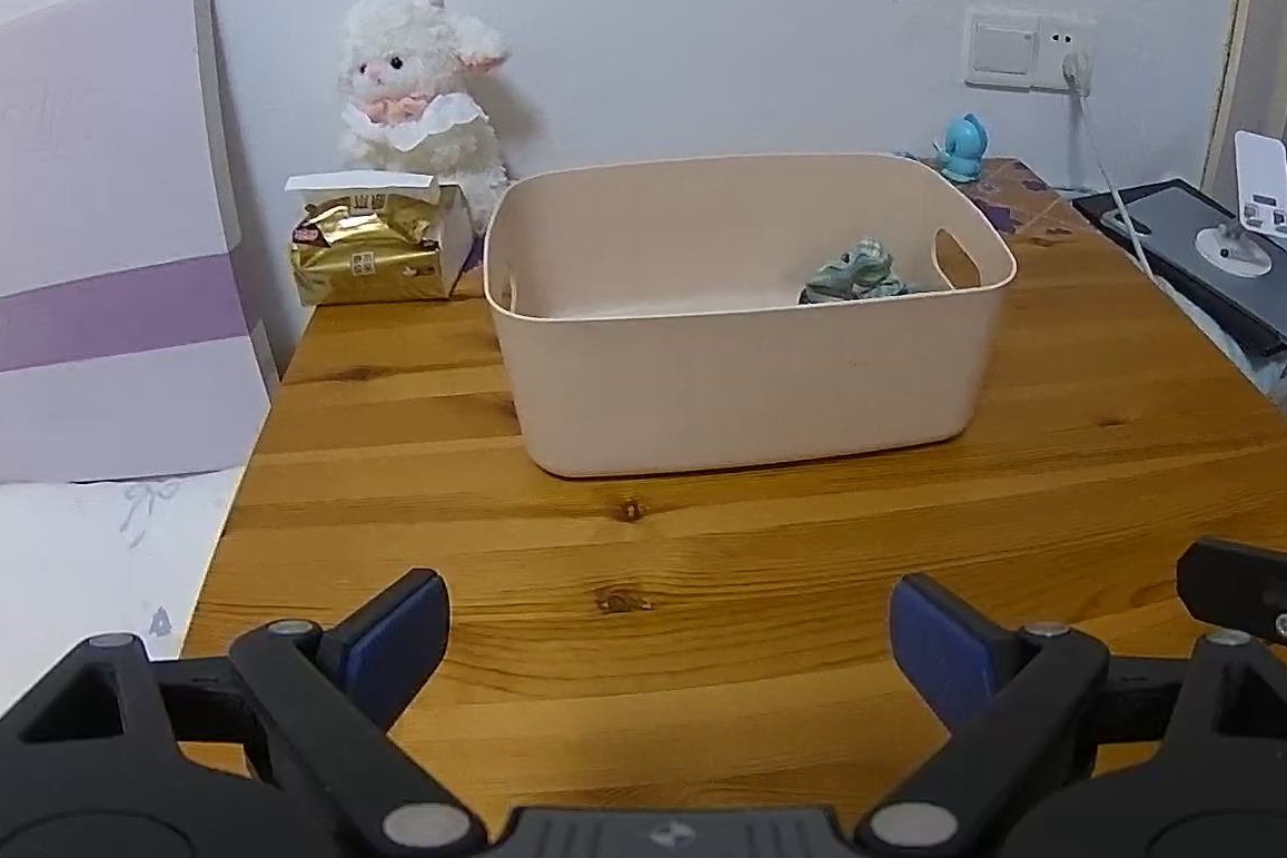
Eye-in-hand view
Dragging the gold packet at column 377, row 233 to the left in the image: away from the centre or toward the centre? away from the centre
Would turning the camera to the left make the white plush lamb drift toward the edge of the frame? no
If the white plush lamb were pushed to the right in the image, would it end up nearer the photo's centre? yes
